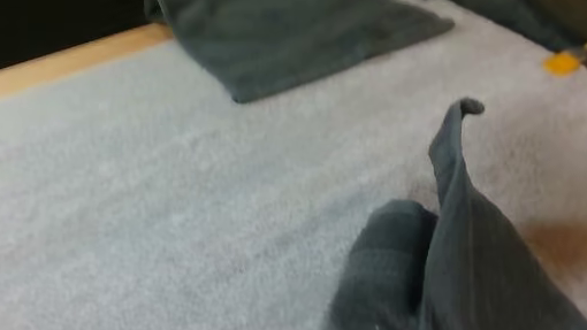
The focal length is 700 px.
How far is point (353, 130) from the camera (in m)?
0.593
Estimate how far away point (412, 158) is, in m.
0.568
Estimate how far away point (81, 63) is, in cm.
66.0
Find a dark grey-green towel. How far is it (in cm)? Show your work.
Location: (269, 39)
Edges: (183, 47), (434, 36)
Size in pixels = √((434 - 183)² + (47 - 36)²) = 251 px
Actual size ≈ 24.8 cm
Depth = focal length · actual size / size in pixels = 700 · 24.8 / 251 = 69.2 cm
